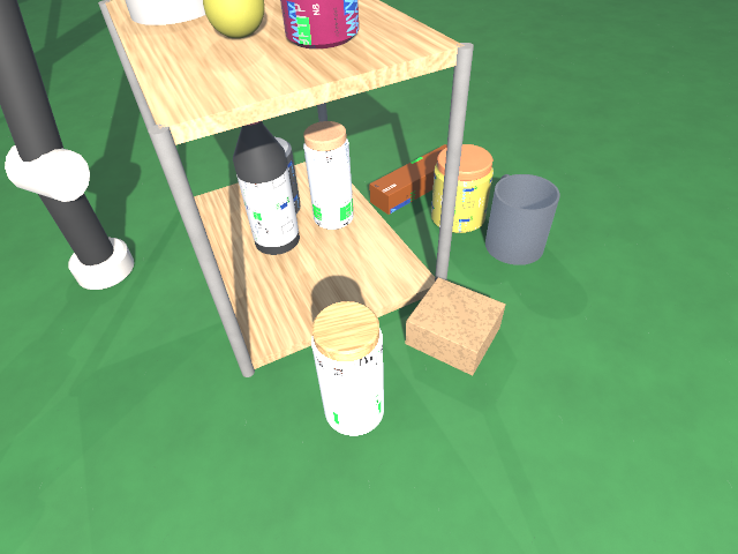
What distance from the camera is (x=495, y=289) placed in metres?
0.659

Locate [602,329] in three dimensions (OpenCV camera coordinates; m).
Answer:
(0.282, 0.064, 0.607)

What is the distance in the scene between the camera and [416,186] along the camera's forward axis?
785 mm

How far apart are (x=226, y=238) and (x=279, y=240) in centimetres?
10.1

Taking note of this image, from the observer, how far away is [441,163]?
682mm

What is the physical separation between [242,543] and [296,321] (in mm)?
252

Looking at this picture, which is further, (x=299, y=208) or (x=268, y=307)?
(x=299, y=208)

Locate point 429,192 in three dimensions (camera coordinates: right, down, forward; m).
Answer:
(0.099, -0.140, 0.816)

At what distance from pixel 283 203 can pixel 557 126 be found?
59.0 centimetres

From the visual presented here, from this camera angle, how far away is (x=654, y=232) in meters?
0.727

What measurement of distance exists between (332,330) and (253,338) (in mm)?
200

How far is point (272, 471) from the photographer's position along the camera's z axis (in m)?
0.493

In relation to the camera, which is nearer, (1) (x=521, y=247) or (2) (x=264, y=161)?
(2) (x=264, y=161)

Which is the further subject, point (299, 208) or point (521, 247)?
point (299, 208)

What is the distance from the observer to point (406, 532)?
0.451 metres

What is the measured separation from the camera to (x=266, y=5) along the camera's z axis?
21.34 inches

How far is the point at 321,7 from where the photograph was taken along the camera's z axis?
1.360 feet
